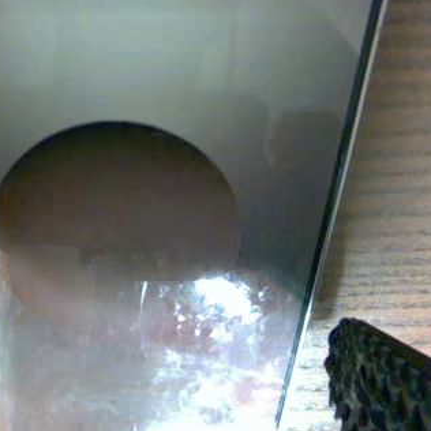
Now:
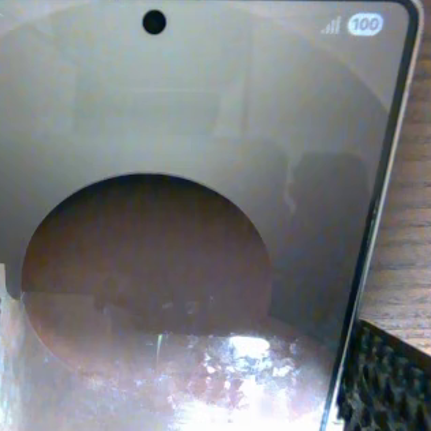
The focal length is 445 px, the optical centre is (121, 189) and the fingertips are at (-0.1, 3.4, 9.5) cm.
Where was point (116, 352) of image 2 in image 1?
[87, 303]
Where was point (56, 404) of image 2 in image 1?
[36, 356]
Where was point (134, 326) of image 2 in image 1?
[104, 277]
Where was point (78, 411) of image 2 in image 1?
[57, 362]
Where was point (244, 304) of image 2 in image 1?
[213, 254]
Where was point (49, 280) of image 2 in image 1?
[18, 232]
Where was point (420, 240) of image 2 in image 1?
[389, 189]
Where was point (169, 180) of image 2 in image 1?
[137, 128]
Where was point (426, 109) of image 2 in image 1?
[398, 55]
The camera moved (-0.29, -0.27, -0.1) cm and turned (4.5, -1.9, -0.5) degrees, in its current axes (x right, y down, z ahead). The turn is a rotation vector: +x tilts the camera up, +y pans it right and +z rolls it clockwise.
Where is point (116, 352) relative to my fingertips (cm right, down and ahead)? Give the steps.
In image 1: (87, 303)
Lens distortion: small
With the camera's turn undone = (87, 303) rotated by (-4.5, 1.9, 0.5) degrees = (100, 341)
Parallax in x = 100 - 116 = -16 px
Pixels from centre = 100 - 121 = -21 px
Depth = (focal length * move right - pixels from centre * move ahead) / parallax = (445 * (-0.29) - (-21) * (-0.1)) / (-16) = (-129.05 - 2.1) / (-16) = -131.15 / (-16) = 8.2 cm
Right of the camera = (x - centre x) * depth / focal length = (116 - 121) * 8.2 / 445 = -0.1 cm
Down from the camera = (y - centre y) * depth / focal length = (352 - 189) * 8.2 / 445 = 3.0 cm
Offset = (right, down, depth) - fingertips = (-0.1, 3.0, 8.2) - (-0.1, 3.4, 9.5) = (0.0, -0.4, -1.3) cm
If I closed now, would that point be between the fingertips? yes
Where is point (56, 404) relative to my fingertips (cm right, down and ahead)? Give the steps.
In image 1: (36, 356)
Lens distortion: small
With the camera's turn undone = (36, 356) rotated by (-4.5, 1.9, 0.5) degrees = (47, 395)
Parallax in x = 47 - 56 = -9 px, too small to triangulate
Depth by eye ≈ 9.6 cm
Right of the camera = (x - centre x) * depth / focal length = (56 - 121) * 9.6 / 445 = -1.4 cm
Down from the camera = (y - centre y) * depth / focal length = (404 - 189) * 9.6 / 445 = 4.6 cm
Offset = (right, down, depth) - fingertips = (-1.4, 4.6, 9.6) - (-0.1, 3.4, 9.5) = (-1.3, 1.2, 0.1) cm
If I closed now, would that point be between the fingertips? maybe
